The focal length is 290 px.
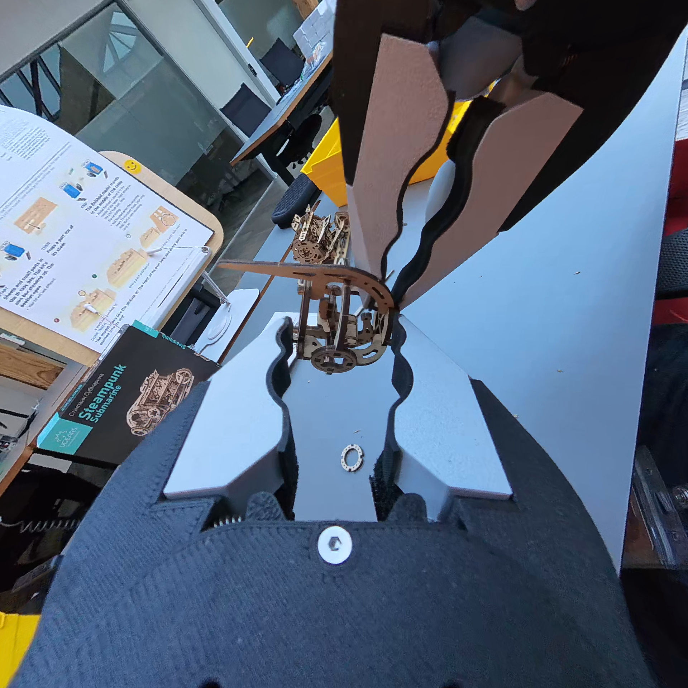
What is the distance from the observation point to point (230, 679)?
3.7 centimetres

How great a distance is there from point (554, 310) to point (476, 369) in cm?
8.0

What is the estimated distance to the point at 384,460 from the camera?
80 millimetres

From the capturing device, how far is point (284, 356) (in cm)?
10.5

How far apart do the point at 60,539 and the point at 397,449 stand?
116.21 inches

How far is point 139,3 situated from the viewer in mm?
3415

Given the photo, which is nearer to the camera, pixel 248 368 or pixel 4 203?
pixel 248 368

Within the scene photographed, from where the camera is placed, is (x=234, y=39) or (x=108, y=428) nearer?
(x=108, y=428)

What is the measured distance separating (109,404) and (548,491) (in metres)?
0.529

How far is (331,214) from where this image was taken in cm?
62.4

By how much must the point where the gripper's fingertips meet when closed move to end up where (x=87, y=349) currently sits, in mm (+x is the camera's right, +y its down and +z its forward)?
(-407, 23, 307)

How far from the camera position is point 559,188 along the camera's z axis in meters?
0.305

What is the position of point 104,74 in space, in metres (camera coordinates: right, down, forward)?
(-2.703, -3.034, 3.252)

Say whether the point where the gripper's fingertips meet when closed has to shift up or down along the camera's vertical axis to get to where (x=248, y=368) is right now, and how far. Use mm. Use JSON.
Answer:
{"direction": "down", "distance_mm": 23}

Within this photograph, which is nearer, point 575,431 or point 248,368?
point 248,368

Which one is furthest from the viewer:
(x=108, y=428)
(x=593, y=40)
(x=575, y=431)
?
(x=108, y=428)

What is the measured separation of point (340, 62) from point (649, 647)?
38.8 centimetres

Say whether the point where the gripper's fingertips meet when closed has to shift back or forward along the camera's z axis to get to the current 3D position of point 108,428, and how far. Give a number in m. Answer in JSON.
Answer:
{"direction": "forward", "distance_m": 0.269}

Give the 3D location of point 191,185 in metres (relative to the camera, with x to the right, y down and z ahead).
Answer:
(-2.119, -2.193, 4.002)

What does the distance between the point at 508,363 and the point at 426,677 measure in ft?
0.803

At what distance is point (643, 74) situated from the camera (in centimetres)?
8.2

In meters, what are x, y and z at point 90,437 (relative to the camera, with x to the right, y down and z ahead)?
(-0.358, 0.132, 0.407)

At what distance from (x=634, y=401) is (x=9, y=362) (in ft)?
9.911

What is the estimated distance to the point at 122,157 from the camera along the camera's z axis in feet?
1.652

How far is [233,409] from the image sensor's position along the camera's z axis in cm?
8.2

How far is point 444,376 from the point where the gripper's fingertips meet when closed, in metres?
0.072

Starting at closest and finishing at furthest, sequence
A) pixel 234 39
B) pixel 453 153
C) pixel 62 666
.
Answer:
1. pixel 62 666
2. pixel 453 153
3. pixel 234 39
